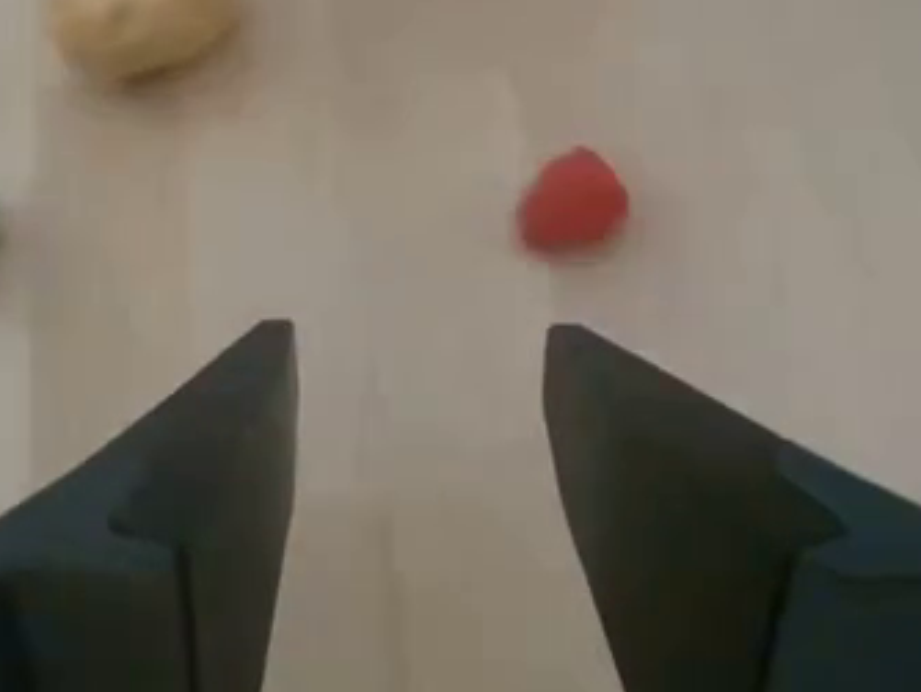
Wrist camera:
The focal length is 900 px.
**The red berry at (574, 210) — how wide is it in reality (inches)?**
1.1 inches.

